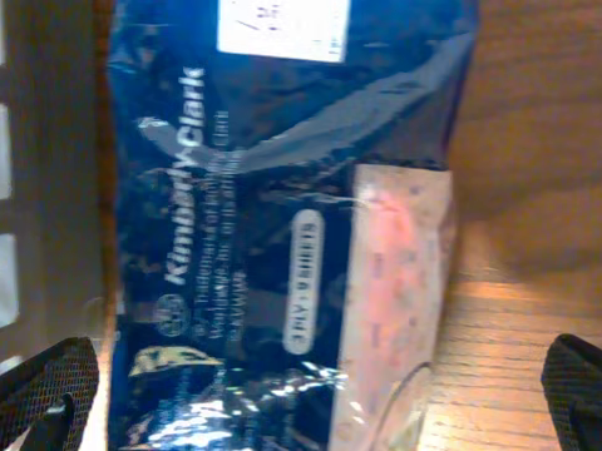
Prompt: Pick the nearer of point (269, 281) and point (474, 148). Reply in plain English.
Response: Of point (269, 281) and point (474, 148), the shallower in depth is point (269, 281).

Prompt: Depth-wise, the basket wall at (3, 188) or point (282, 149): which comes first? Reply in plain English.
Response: Measured from the camera, the closer of the basket wall at (3, 188) and point (282, 149) is point (282, 149).

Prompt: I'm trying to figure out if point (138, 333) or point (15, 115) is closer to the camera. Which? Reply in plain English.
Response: Of point (138, 333) and point (15, 115), the lower depth value goes to point (138, 333).

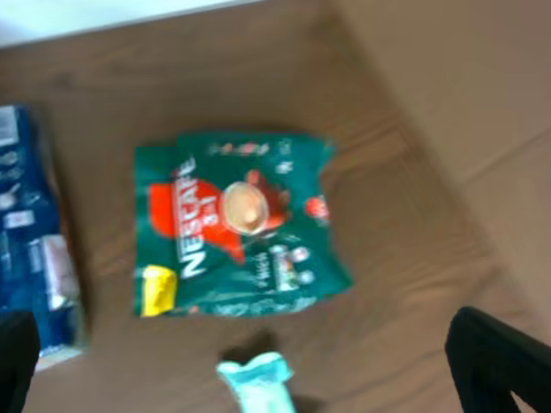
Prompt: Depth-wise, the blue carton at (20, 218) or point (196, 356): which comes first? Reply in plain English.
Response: Measured from the camera, the closer of the blue carton at (20, 218) and point (196, 356) is the blue carton at (20, 218).

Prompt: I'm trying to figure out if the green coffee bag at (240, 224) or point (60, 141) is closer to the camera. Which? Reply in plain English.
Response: Of the green coffee bag at (240, 224) and point (60, 141), the lower depth value goes to the green coffee bag at (240, 224).

